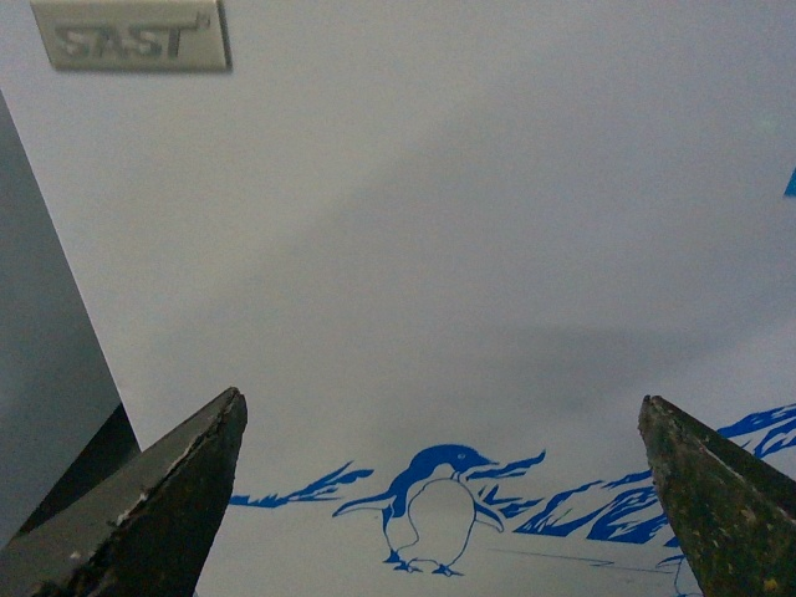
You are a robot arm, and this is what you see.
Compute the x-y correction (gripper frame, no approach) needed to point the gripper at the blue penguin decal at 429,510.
Right by 1.0 cm, then down by 17.5 cm.
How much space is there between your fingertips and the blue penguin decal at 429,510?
About 20.7 cm.
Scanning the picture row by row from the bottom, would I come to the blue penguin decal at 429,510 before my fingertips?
Yes.
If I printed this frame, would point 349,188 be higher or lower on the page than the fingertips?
Higher.
